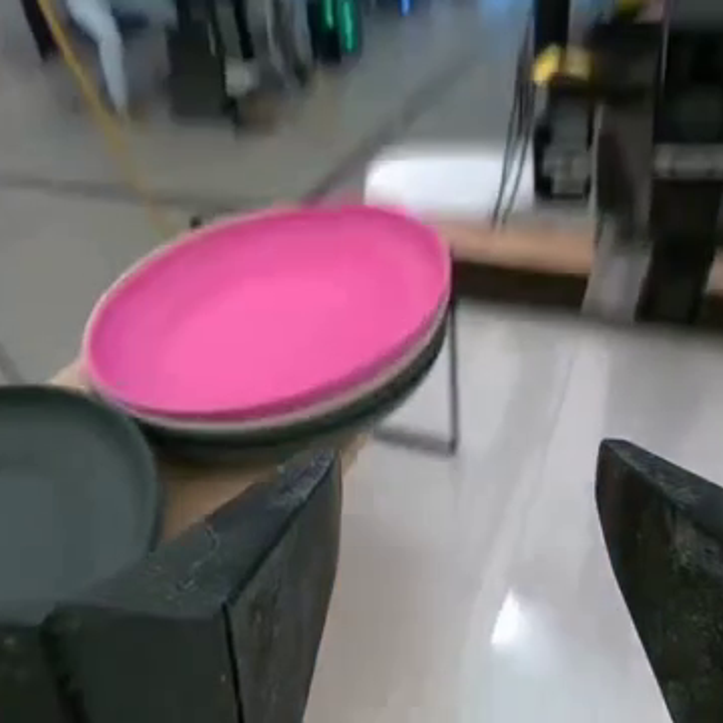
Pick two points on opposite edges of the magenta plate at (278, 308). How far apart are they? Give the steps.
Real size: about 18.6 cm
Opposite edges: (86, 359), (448, 269)
Size in the image = sqrt((448 - 86)^2 + (359 - 269)^2) = 373 px
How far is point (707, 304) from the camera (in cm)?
63.0
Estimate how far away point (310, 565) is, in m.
0.09
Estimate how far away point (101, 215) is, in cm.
287.7
